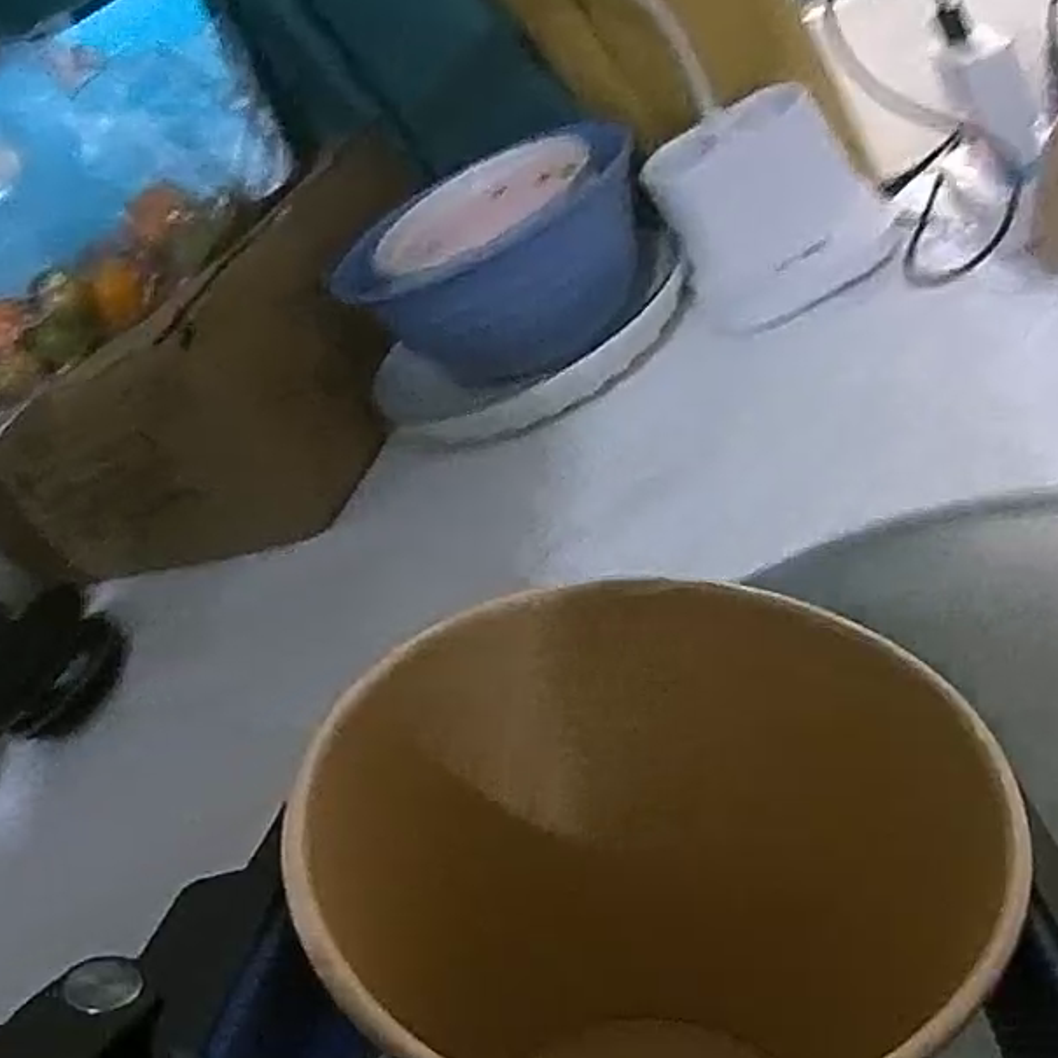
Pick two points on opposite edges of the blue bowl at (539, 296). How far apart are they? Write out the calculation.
True span ≈ 12.8 cm
Opposite edges: (387, 328), (634, 216)
Apparent span = √((634 - 387)² + (328 - 216)²) = 271 px
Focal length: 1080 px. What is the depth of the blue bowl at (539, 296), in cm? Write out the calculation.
Depth = focal length × true span / apparent span = 1080 × 12.8 / 271 = 51.0 cm
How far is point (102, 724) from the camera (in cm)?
47.3
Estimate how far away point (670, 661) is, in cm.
12.7
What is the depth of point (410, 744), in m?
0.116
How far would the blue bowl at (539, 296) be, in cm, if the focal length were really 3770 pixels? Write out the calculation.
Depth = focal length × true span / apparent span = 3770 × 12.8 / 271 = 178.1 cm
